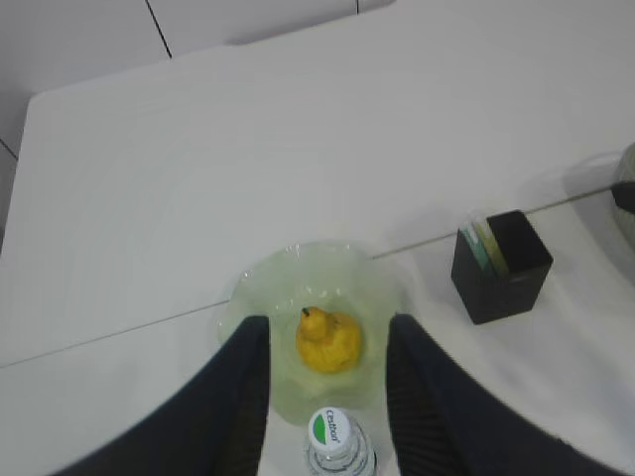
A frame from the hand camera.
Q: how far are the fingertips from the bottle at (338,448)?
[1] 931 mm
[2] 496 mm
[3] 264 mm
3
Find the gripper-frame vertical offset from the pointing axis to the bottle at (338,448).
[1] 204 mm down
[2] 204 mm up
1
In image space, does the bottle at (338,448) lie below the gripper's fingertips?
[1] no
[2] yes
2
